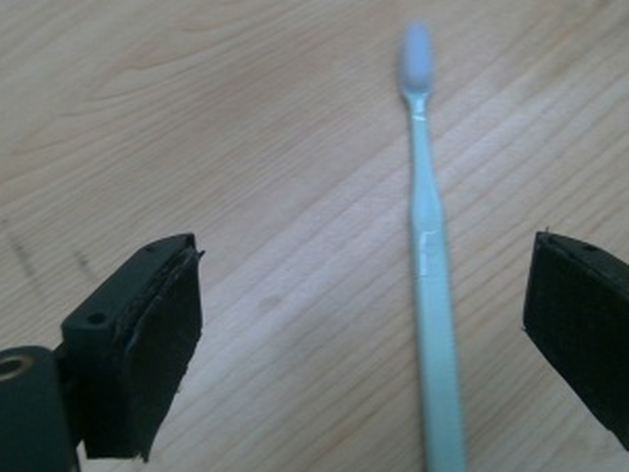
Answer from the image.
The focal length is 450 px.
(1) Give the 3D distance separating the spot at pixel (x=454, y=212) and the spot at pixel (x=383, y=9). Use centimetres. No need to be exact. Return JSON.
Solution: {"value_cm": 10}
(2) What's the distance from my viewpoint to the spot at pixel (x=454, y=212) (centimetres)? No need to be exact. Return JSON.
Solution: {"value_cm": 17}
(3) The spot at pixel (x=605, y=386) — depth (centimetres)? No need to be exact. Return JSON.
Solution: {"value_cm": 8}
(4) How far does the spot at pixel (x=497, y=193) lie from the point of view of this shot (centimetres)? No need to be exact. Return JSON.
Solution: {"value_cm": 17}
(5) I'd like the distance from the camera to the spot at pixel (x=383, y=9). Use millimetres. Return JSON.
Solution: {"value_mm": 197}
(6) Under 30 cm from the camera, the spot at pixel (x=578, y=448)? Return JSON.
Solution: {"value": true}
